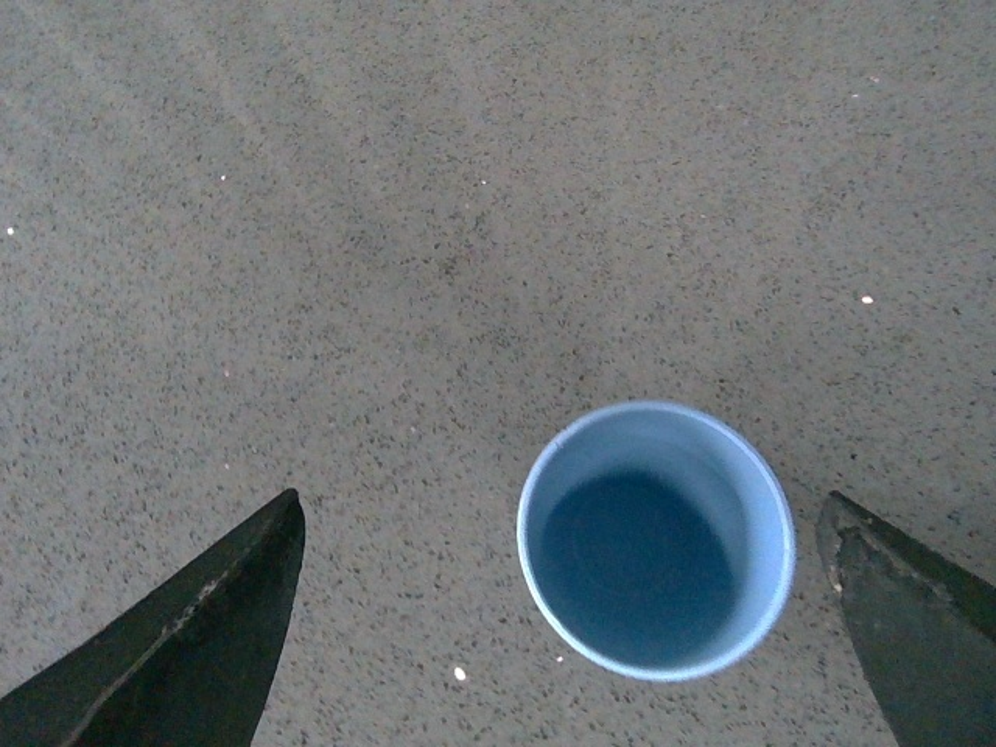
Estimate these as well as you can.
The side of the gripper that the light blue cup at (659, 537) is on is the right.
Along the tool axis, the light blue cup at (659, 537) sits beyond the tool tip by 12.2 centimeters.
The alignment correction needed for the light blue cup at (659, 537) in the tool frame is 6.2 centimeters to the right and 12.4 centimeters down.
